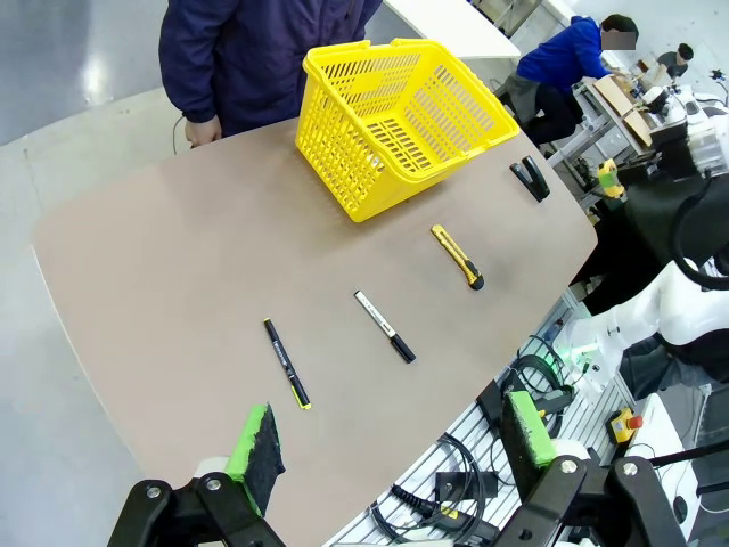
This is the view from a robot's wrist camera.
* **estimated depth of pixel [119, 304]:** 47.7 cm
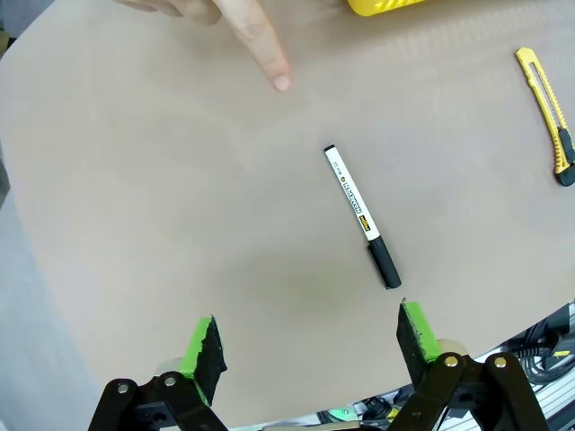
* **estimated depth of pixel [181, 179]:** 29.6 cm
